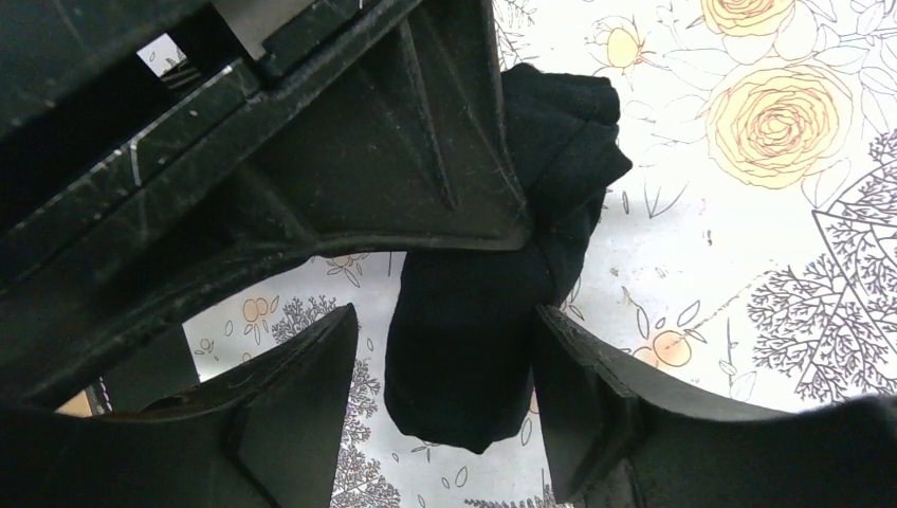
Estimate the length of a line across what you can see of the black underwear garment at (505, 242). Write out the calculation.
True span ~ 11.8 cm
Edges: (421, 440), (576, 76)
Span in the image = sqrt((576 - 421)**2 + (440 - 76)**2) = 396 px
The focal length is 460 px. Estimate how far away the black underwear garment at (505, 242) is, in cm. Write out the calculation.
Distance from the camera = focal length * true span / span in the image = 460 * 11.8 / 396 = 13.7 cm
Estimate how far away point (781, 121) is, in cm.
13.8
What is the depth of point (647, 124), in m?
0.15
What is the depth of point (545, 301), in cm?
14.0
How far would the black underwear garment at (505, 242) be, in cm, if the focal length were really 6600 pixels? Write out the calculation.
Distance from the camera = focal length * true span / span in the image = 6600 * 11.8 / 396 = 196.7 cm
